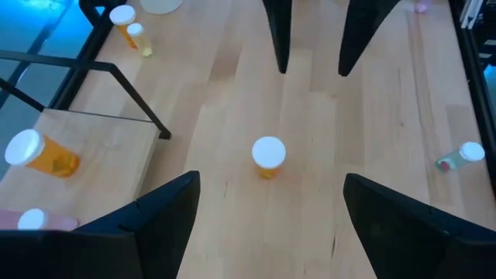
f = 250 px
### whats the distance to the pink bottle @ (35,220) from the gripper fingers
Looks like 29.8 centimeters.

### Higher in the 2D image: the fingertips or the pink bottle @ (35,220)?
In the 2D image, the fingertips appear higher than the pink bottle @ (35,220).

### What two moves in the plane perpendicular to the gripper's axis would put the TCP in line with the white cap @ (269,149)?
Aligning the claw with the white cap @ (269,149) in the gripper frame takes 1.5 centimeters to the right and 7.0 centimeters down.

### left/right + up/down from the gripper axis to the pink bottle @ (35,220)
It's 24.4 centimeters to the left and 11.7 centimeters down in the gripper's frame.

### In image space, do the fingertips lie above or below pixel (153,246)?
The fingertips appear above pixel (153,246) in the camera image.

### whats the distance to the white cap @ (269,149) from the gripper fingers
Looks like 22.8 centimeters.

